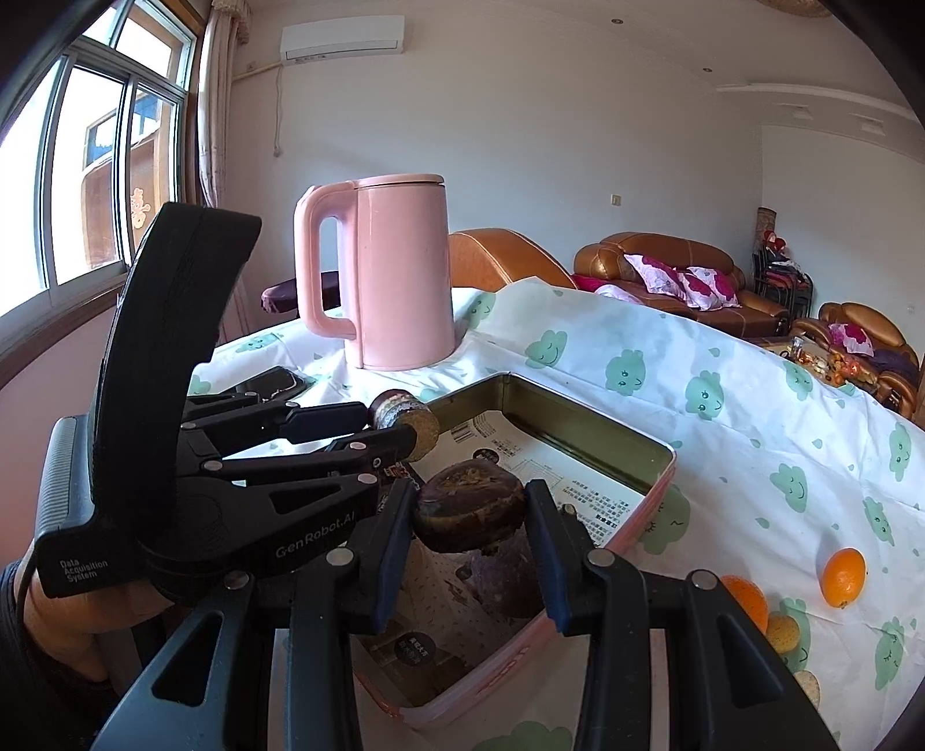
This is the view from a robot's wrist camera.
Image-space vertical direction needed to move the dark brown fruit @ <470, 506> onto the pink kettle @ <393, 235>: up or down?
A. down
B. up
Answer: B. up
With the gripper camera view in mind, would the dark brown fruit @ <470, 506> be wider than 2 cm?
A. No
B. Yes
Answer: B. Yes
Camera-relative depth: does the pink kettle @ <393, 235> move closer or farther to get to the dark brown fruit @ <470, 506>?
A. closer
B. farther
Answer: A. closer
